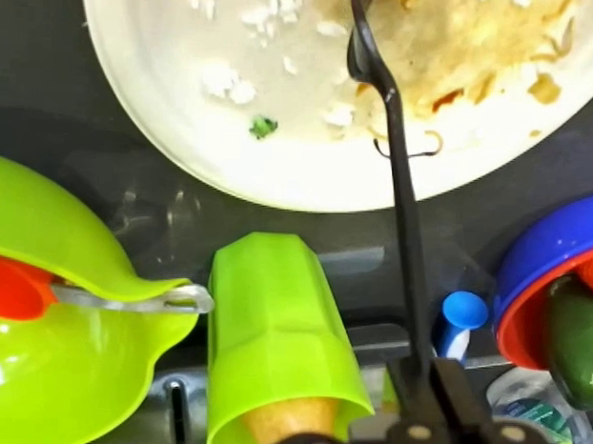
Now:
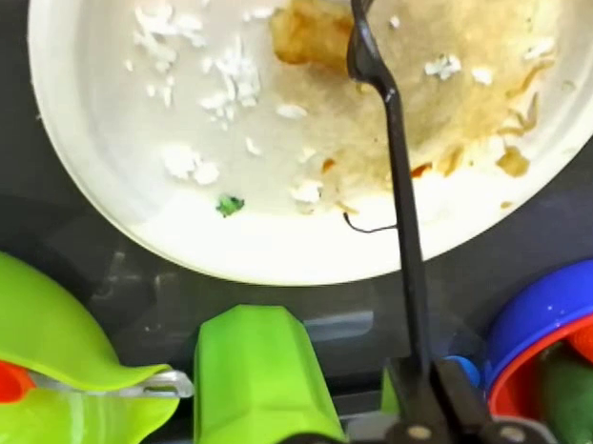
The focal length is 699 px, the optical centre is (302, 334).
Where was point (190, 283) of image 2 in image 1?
[209, 208]
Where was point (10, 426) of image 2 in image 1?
[30, 345]
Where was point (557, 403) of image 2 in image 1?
[564, 336]
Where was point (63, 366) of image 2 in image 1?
[85, 273]
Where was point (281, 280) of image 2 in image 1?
[304, 206]
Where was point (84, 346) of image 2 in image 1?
[106, 258]
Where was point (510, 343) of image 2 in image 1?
[519, 276]
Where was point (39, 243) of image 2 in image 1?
[59, 161]
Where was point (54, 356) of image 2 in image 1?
[79, 265]
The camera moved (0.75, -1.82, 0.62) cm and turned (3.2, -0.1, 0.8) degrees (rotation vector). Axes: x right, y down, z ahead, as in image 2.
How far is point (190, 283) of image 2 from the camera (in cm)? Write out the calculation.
Same point in image 1: (209, 208)
Lens distortion: small
Without the rotation = (209, 208) rotated by (-3.2, 0.1, -0.8) degrees = (210, 249)
Disparity in y = 249 − 283 = -34 px
Pixels from centre = 249 − 334 = -85 px
Depth = (focal length × move down − pixels from centre × move ahead) ÷ disparity = (699 × (-1.82) − (-85) × 0.62) ÷ (-34) = (-1272.18 − (-52.7)) ÷ (-34) = -1219.48 ÷ (-34) = 35.9 cm
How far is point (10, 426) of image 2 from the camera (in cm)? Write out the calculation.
Same point in image 1: (30, 345)
Lens distortion: small
Without the rotation = (30, 345) rotated by (-3.2, 0.1, -0.8) degrees = (31, 388)
Disparity in y = 388 − 426 = -38 px
Pixels from centre = 388 − 334 = 54 px
Depth = (focal length × move down − pixels from centre × move ahead) ÷ disparity = (699 × (-1.82) − 54 × 0.62) ÷ (-38) = (-1272.18 − 33.48) ÷ (-38) = -1305.66 ÷ (-38) = 34.4 cm
